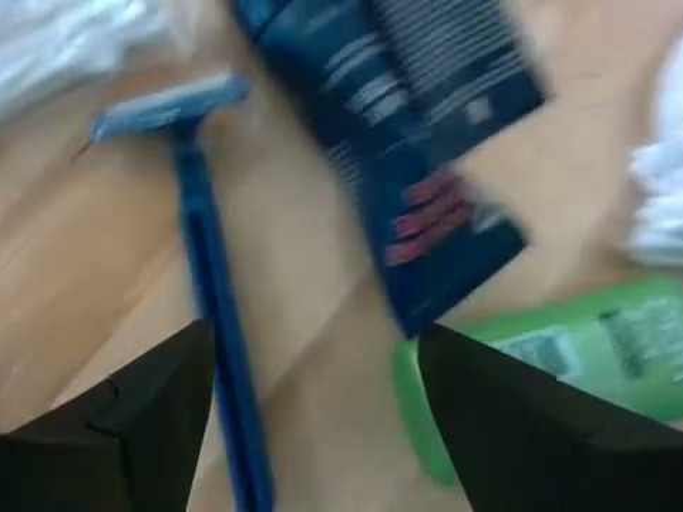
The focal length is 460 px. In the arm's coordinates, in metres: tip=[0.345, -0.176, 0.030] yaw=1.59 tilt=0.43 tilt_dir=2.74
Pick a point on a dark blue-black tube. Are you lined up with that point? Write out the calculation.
Dark blue-black tube: pixel (414, 128)
Spot straight below the gripper: (301, 333)
Error right in the picture ≈ 0.021 m
Error up in the picture ≈ 0.050 m
Picture right, in the arm's axes = (cos(yaw), sin(yaw)) = (cos(1.59), sin(1.59)) = (-0.019, 1.000)
Picture up, in the arm's axes = (-sin(yaw), cos(yaw)) = (-1.000, -0.019)
Move = error right × picture right + error up × picture up = 0.021 × (-0.019, 1.000) + 0.050 × (-1.000, -0.019) = (-0.050, 0.020) m
New position = tip + move = (0.345, -0.176) + (-0.050, 0.020) = (0.295, -0.156) m
Distance to move = √((-0.050)² + 0.020²) = 0.054 m
Lined up (within 0.02 m)? 0.054 ≥ 0.02, so no
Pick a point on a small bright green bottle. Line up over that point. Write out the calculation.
Small bright green bottle: pixel (557, 361)
Spot straight below the gripper: (301, 333)
Error right in the picture ≈ 0.059 m
Error up in the picture ≈ -0.006 m
Picture right, in the arm's axes = (cos(yaw), sin(yaw)) = (cos(1.59), sin(1.59)) = (-0.019, 1.000)
Picture up, in the arm's axes = (-sin(yaw), cos(yaw)) = (-1.000, -0.019)
Move = error right × picture right + error up × picture up = 0.059 × (-0.019, 1.000) + (-0.006) × (-1.000, -0.019) = (0.005, 0.059) m
New position = tip + move = (0.345, -0.176) + (0.005, 0.059) = (0.350, -0.117) m
Distance to move = √(0.005² + 0.059²) = 0.059 m
Lined up already (within 0.02 m)? 0.059 ≥ 0.02, so no
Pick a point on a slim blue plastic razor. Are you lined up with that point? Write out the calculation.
Slim blue plastic razor: pixel (211, 278)
Spot straight below the gripper: (301, 333)
Error right in the picture ≈ -0.025 m
Error up in the picture ≈ 0.015 m
Picture right, in the arm's axes = (cos(yaw), sin(yaw)) = (cos(1.59), sin(1.59)) = (-0.019, 1.000)
Picture up, in the arm's axes = (-sin(yaw), cos(yaw)) = (-1.000, -0.019)
Move = error right × picture right + error up × picture up = -0.025 × (-0.019, 1.000) + 0.015 × (-1.000, -0.019) = (-0.015, -0.025) m
New position = tip + move = (0.345, -0.176) + (-0.015, -0.025) = (0.330, -0.201) m
Distance to move = √((-0.015)² + (-0.025)²) = 0.029 m
Lined up (within 0.02 m)? 0.029 ≥ 0.02, so no
